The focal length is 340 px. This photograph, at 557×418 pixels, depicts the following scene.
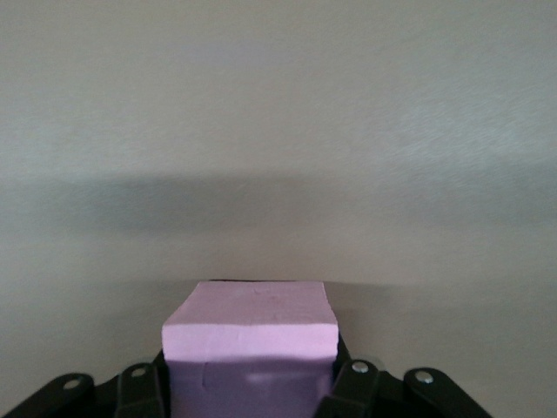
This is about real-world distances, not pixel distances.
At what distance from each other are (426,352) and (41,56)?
25.0 centimetres

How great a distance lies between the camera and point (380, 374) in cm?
11.2

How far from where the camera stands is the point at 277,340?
0.113 meters

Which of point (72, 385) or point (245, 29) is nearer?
point (72, 385)

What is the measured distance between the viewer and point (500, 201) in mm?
159

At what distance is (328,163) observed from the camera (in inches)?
6.48

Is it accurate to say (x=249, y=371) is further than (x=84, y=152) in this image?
No

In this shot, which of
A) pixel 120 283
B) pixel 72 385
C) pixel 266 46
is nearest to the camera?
pixel 72 385

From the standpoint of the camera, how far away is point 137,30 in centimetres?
16.6

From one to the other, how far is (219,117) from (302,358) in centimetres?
11.6

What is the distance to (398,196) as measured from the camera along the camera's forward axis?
16.3cm

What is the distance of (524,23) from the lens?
150mm

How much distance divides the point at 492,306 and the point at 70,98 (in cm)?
23.8

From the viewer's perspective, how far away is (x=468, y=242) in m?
0.163

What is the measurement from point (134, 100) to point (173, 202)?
5.5 centimetres

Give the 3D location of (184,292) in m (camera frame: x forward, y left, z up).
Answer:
(0.179, 0.051, -0.044)

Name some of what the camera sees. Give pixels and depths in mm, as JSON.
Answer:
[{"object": "pink block", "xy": [251, 345], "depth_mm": 113}]

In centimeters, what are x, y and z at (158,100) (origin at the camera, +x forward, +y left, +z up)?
(16.9, 6.1, 5.5)
